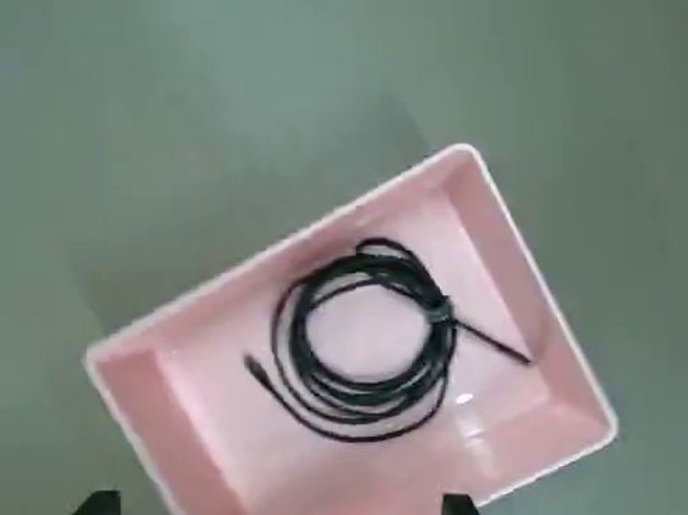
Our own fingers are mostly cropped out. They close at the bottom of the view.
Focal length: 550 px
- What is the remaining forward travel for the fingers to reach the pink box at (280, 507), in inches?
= 13.5
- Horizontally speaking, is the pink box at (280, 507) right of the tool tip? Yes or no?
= No
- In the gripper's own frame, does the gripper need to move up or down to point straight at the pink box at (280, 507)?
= down
